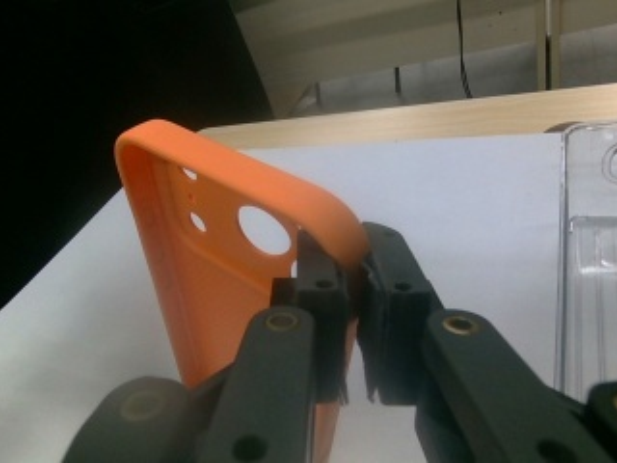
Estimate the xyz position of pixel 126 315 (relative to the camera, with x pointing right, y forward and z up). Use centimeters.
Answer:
(-17.2, 39.4, -7.9)

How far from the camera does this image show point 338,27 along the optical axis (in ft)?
4.859

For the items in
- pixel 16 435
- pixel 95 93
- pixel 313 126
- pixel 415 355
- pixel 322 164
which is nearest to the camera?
pixel 415 355

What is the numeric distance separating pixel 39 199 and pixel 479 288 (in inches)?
45.28

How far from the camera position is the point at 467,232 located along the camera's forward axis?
308 millimetres

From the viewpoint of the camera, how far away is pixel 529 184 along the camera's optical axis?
0.317 m

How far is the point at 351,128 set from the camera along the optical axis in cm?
51.9

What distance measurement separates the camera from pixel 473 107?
17.86 inches

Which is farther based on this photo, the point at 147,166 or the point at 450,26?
the point at 450,26

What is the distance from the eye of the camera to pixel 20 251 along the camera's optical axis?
1.038 m

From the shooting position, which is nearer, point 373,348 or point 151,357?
point 373,348

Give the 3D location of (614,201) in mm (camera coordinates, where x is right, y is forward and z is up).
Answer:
(196, 267, 19)

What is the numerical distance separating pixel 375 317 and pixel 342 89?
2207mm

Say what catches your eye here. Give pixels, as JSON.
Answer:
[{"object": "orange phone case", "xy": [218, 280]}]

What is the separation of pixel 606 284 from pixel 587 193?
6.2 cm

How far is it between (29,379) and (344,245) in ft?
1.357

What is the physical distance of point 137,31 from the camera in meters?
1.387

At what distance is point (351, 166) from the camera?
1.383 ft
